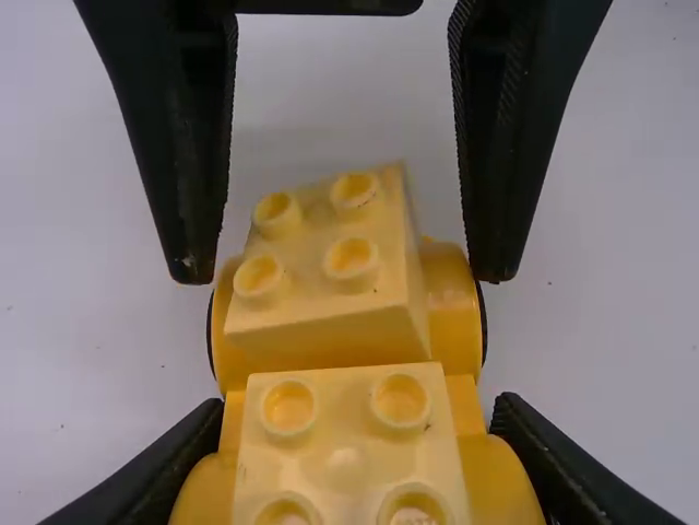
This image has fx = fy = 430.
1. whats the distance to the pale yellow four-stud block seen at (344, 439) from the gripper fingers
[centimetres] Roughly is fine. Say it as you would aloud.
Four centimetres.
